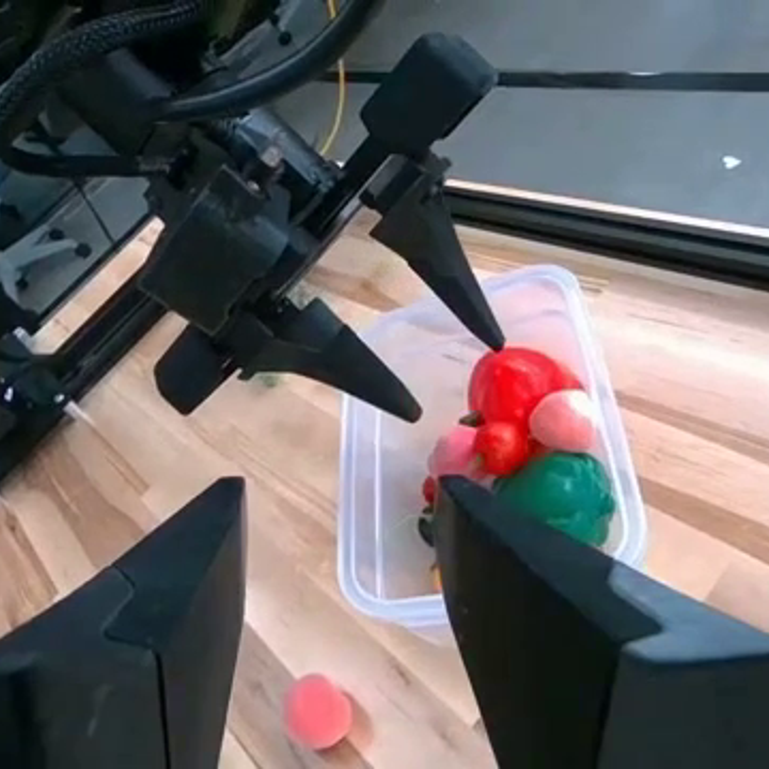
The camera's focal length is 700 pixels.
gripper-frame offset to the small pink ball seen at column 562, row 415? Right 0.116 m, down 0.069 m, forward 0.198 m.
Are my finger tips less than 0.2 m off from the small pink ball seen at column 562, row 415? Nope.
